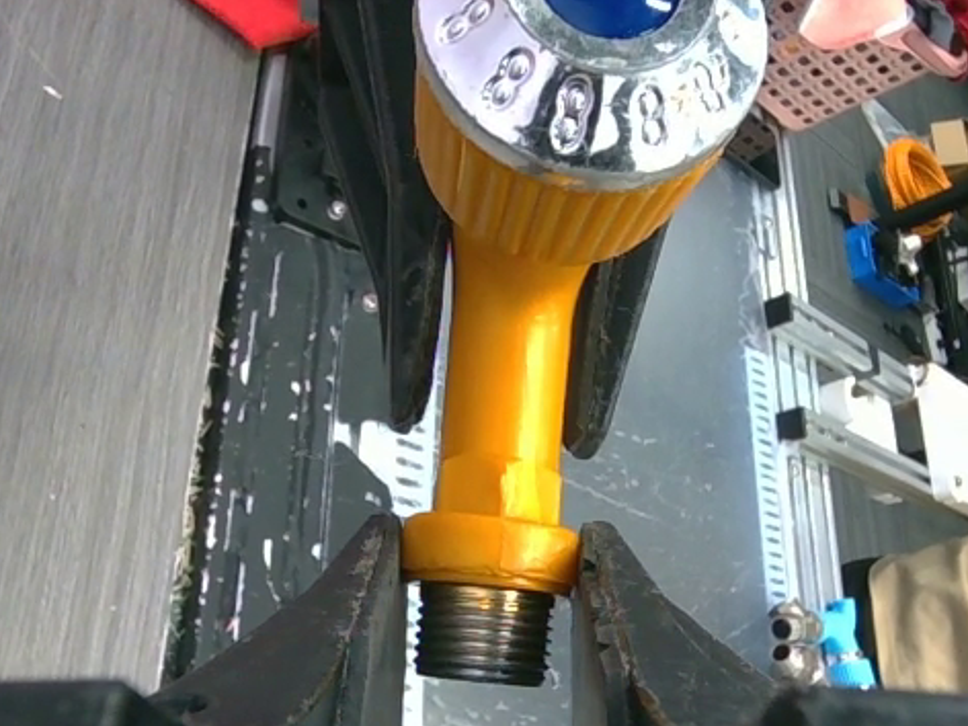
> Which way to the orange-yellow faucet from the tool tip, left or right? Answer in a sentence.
In this image, the orange-yellow faucet sits on the gripper's right.
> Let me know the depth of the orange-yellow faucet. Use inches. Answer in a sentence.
The orange-yellow faucet has a depth from the camera of 3.9 in.
